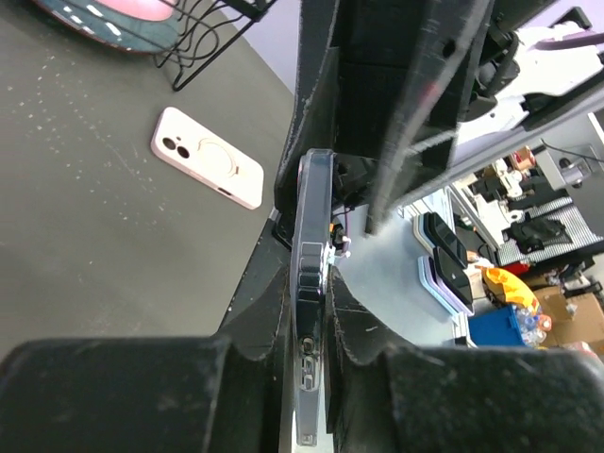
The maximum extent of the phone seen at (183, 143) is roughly 15.3 cm.
